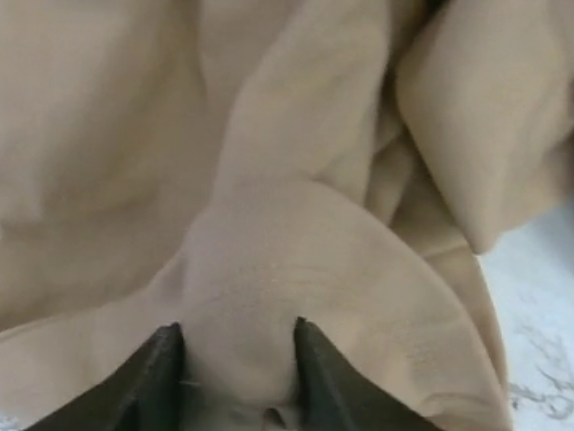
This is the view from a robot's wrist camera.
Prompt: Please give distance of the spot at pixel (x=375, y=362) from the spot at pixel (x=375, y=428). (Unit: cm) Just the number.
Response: 7.8

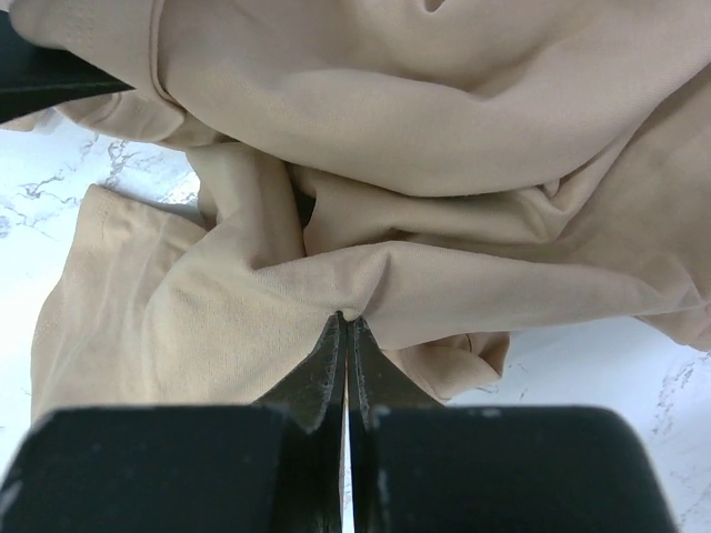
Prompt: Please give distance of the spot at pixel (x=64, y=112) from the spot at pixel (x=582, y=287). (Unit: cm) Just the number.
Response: 22.9

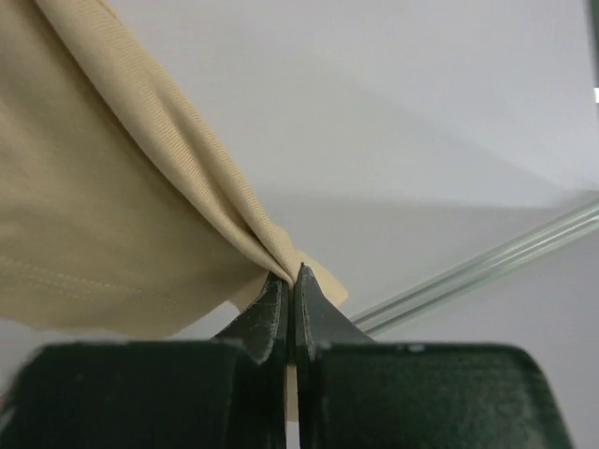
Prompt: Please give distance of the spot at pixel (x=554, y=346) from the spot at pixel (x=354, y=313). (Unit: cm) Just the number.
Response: 33.3

